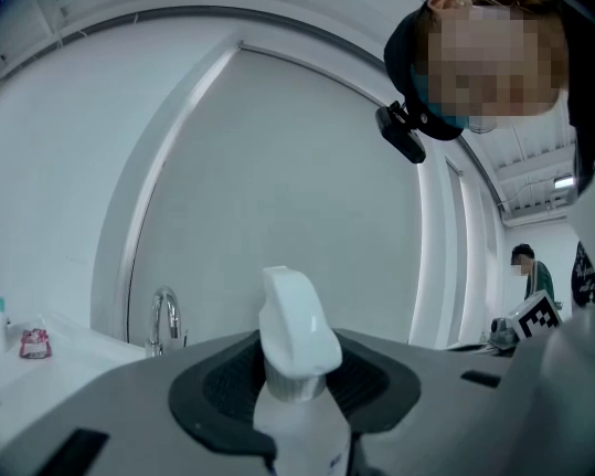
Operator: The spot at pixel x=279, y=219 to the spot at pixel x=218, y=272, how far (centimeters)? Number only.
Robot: 33.1
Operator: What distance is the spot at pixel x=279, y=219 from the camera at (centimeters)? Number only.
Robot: 70.8
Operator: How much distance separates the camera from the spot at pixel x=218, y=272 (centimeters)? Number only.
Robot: 59.0
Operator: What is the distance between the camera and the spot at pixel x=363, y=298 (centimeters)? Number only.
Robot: 79.2
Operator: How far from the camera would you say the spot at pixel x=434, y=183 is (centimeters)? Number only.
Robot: 104.5
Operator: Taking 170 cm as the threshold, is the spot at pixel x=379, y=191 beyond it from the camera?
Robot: No
